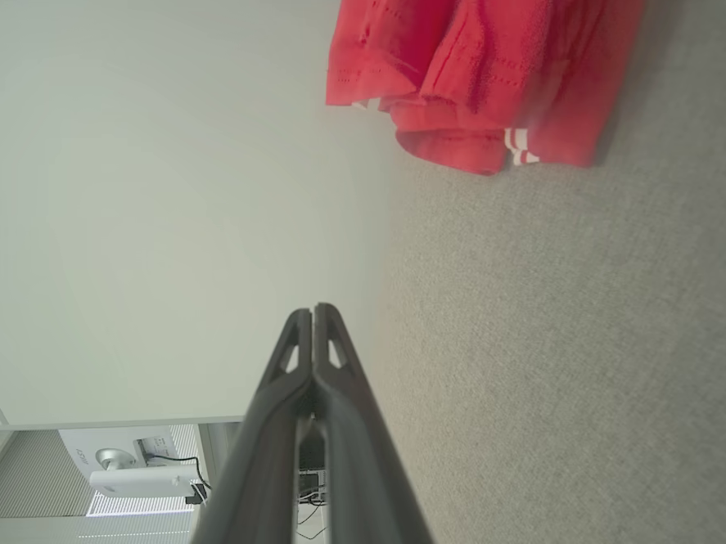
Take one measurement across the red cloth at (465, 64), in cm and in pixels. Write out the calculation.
Actual size ~ 14.7 cm
Edges: (329, 64), (625, 64)
Size in the image = 625 - 329 = 296 px
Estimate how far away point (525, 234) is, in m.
0.197
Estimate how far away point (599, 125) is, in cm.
15.4
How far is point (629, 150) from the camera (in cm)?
14.3
